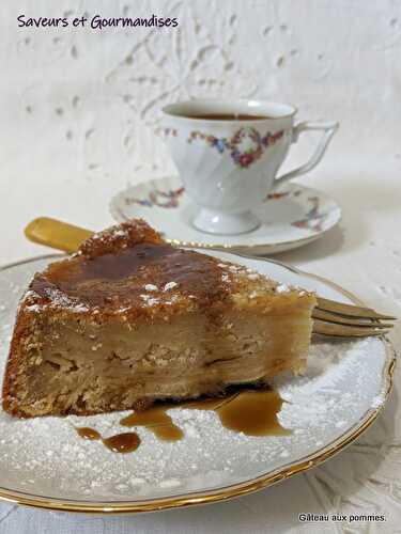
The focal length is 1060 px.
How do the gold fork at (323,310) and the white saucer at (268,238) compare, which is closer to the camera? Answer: The gold fork
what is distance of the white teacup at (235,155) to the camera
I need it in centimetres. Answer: Approximately 56.1 cm
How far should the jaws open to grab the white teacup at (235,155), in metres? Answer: Approximately 0.072 m
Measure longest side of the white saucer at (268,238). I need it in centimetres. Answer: Approximately 12.7 cm
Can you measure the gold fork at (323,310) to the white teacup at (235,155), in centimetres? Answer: Approximately 14.0 cm
